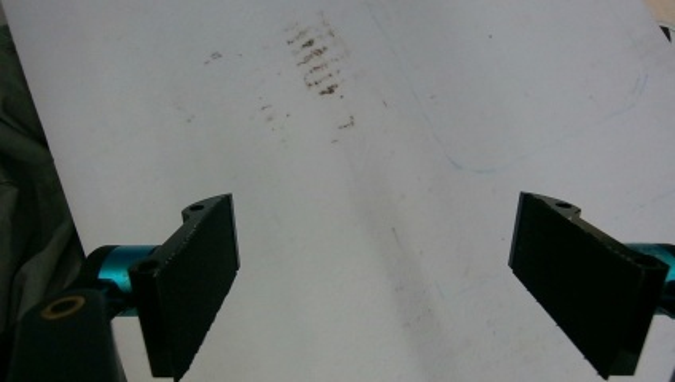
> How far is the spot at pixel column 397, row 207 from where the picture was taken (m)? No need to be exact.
0.27 m
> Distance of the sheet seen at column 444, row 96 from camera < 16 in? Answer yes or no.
yes
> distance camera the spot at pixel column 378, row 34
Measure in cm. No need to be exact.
29 cm
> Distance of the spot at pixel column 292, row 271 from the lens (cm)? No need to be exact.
27 cm
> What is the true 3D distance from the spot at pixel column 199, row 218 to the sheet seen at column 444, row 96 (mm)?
250 mm
